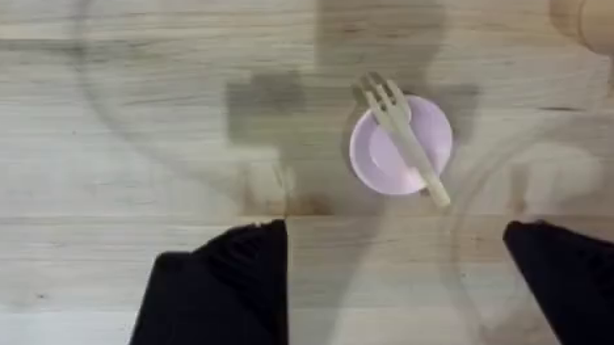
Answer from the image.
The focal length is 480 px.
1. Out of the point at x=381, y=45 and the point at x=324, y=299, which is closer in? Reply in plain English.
The point at x=381, y=45 sits closer.
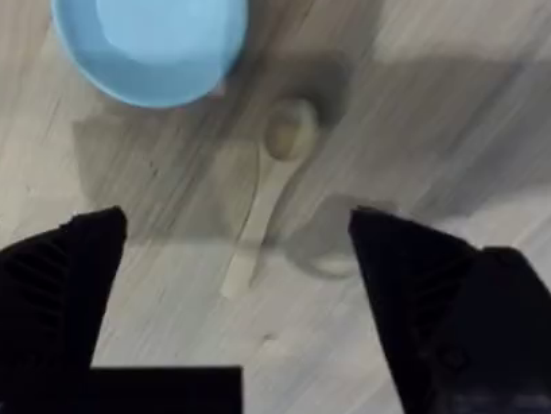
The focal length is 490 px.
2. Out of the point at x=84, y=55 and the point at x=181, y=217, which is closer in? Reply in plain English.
The point at x=84, y=55 sits closer.
